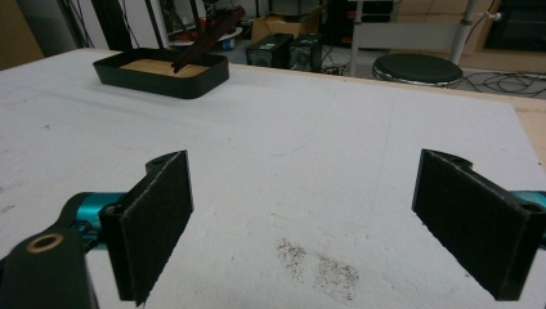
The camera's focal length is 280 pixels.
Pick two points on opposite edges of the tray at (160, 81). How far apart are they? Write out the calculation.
Physical size ≈ 20.5 cm
Edges: (93, 64), (227, 79)
Size in pixels = sqrt((227 - 93)^2 + (79 - 64)^2) = 135 px
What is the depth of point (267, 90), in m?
0.385
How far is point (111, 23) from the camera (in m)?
1.254
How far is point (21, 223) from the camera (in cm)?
20.8
